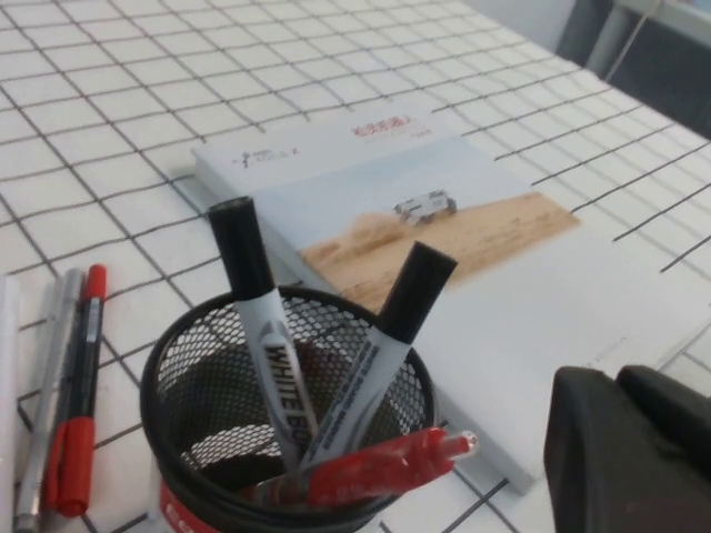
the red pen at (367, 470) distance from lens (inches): 7
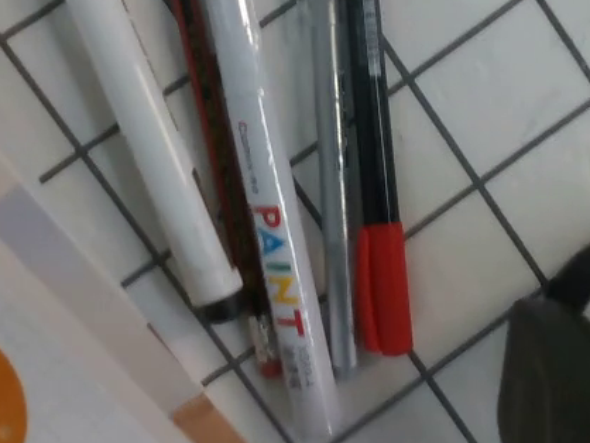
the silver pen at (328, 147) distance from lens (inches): 10
